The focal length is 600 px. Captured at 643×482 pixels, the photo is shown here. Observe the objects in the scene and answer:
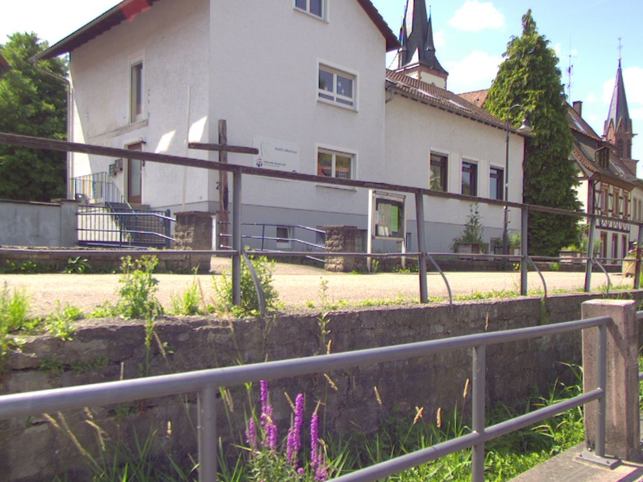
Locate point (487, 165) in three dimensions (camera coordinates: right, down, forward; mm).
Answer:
(7553, -3334, 28663)

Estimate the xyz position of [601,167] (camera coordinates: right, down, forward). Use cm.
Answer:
(1572, -397, 3588)

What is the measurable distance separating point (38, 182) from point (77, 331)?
103 feet

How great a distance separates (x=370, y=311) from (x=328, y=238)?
346 inches

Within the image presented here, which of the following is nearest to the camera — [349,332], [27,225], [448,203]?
[349,332]

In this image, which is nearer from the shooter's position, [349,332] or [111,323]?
[111,323]

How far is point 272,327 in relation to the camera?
3.83 m

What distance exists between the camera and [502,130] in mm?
30191

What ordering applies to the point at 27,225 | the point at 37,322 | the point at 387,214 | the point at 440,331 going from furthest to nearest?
the point at 387,214 > the point at 27,225 > the point at 440,331 > the point at 37,322

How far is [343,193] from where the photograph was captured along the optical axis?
2081 centimetres

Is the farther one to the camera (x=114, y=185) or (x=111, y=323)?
(x=114, y=185)

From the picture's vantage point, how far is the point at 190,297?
15.0ft

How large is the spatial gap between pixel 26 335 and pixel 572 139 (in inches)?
1295

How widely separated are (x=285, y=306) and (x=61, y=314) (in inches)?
66.6

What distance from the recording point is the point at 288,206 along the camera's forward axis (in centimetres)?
1891

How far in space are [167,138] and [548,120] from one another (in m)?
21.6

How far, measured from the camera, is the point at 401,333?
15.7ft

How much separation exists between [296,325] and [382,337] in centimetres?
89

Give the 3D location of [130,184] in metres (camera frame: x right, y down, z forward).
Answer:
(-6.47, -1.84, 19.76)

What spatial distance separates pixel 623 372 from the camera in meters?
6.96

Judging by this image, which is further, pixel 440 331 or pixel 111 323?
pixel 440 331

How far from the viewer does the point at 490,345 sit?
226 inches

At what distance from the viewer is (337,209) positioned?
2054 cm
